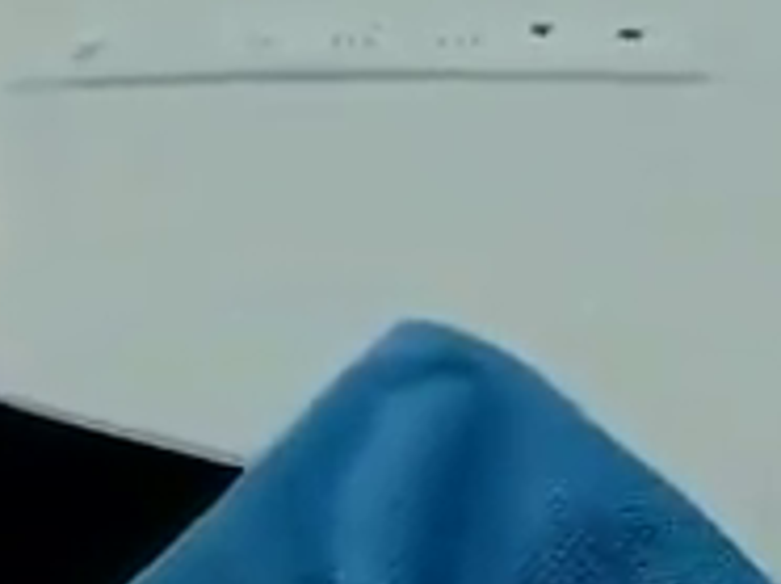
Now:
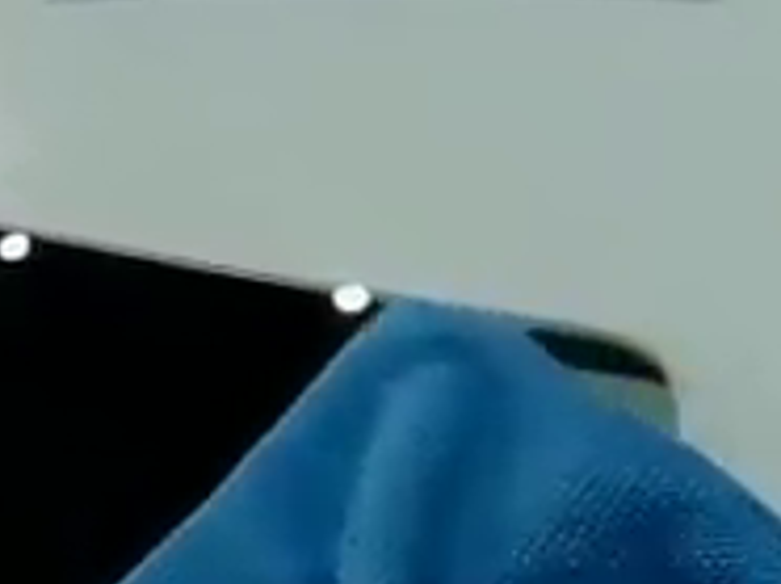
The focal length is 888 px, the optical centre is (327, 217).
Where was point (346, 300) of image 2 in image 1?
hidden
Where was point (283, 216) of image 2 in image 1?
[243, 350]
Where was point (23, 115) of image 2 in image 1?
out of view
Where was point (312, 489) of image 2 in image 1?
moved
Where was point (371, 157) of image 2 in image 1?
[340, 278]
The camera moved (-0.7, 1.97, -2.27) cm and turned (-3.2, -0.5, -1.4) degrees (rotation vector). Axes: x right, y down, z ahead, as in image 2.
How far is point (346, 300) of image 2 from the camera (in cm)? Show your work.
Match in image 1: hidden, so can't triangulate
Depth: about 19.5 cm
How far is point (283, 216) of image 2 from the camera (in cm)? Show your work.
Match in image 1: (243, 350)
Lens distortion: small
Without the rotation = (243, 350) rotated by (3.2, 0.5, 1.4) degrees = (249, 298)
Disparity in y = 298 - 216 = 82 px
Pixels from centre = 298 - 217 = 81 px
Depth = (focal length * move down - pixels from centre * move ahead) / disparity = (888 * 1.97 - 81 * (-2.27)) / 82 = (1749.36 - (-183.87)) / 82 = 1933.23 / 82 = 23.6 cm
